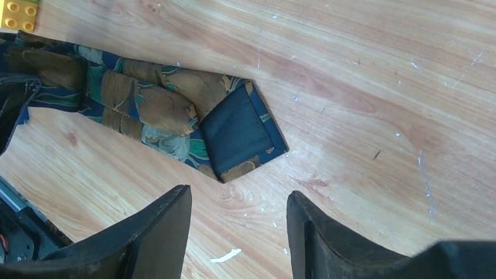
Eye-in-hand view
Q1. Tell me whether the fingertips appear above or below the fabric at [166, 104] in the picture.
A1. below

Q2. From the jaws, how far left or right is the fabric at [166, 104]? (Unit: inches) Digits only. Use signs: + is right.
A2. -2.3

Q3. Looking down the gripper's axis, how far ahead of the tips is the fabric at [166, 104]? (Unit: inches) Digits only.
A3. 4.4

